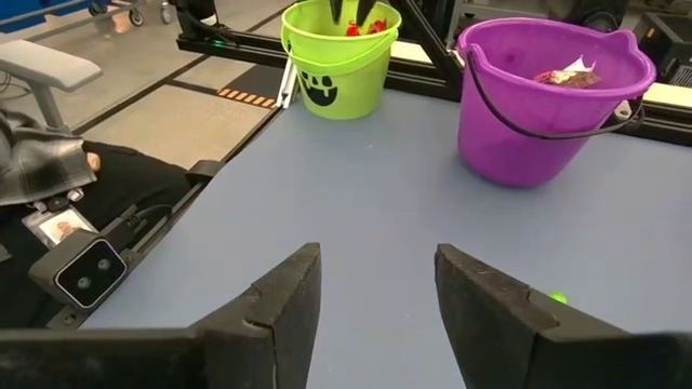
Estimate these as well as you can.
What depth would a depth sensor at the camera report for the surface at (521, 94), in centimeters? A rough figure will do. -> 28 cm
closer to camera: the surface at (500, 300) or the surface at (131, 76)? -> the surface at (500, 300)
depth of the surface at (599, 25)
(in centimeters) A rough figure will do. -> 38 cm
Please report the distance between the lens and the surface at (588, 54). (in centimeters) A rough figure will do. -> 36 cm
How far is the surface at (511, 52) from the surface at (507, 311), in centimeters? A rough figure will do. -> 40 cm
Which is closer to the camera if you compare the surface at (507, 311) and the surface at (511, 52)? -> the surface at (507, 311)
